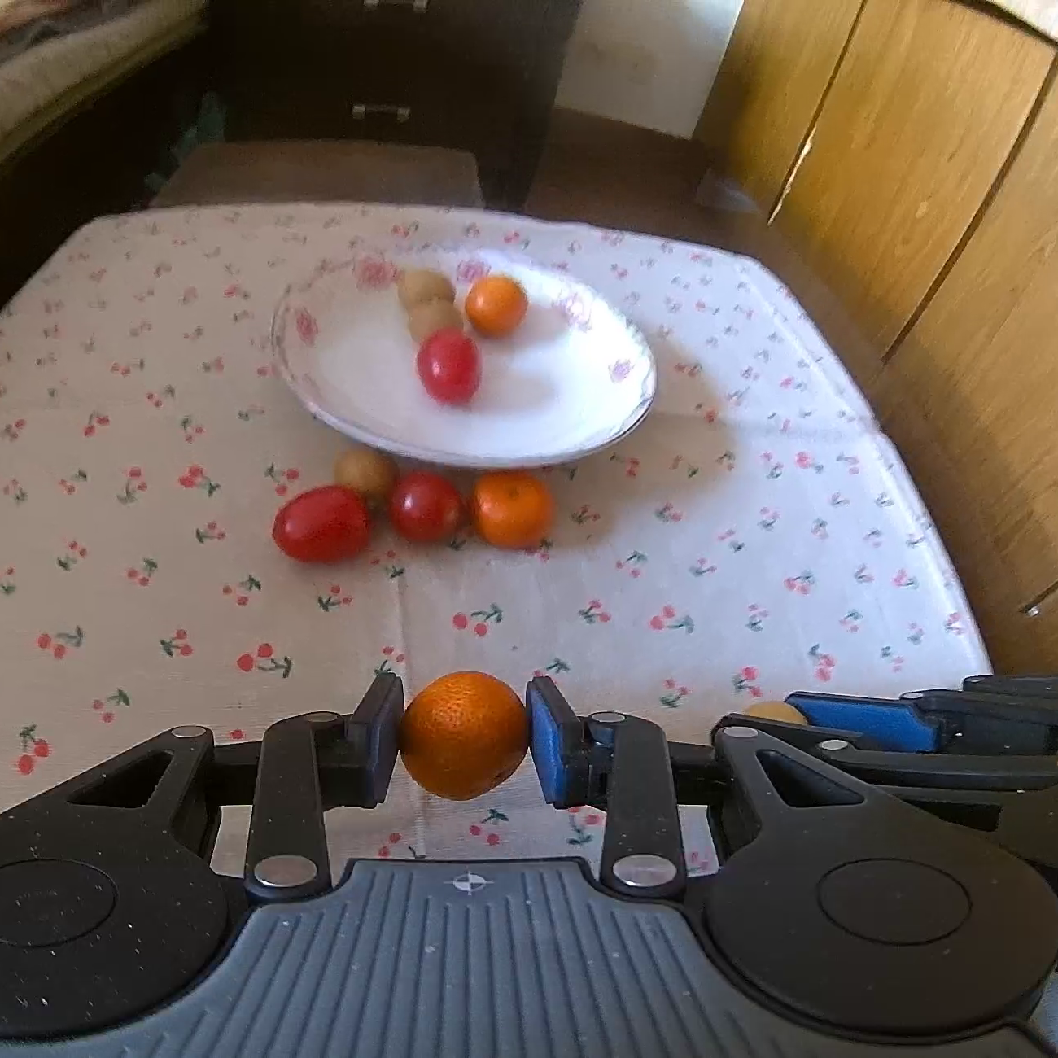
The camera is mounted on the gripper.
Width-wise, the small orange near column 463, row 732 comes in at 3 centimetres.
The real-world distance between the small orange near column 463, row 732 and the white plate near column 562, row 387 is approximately 22 centimetres.
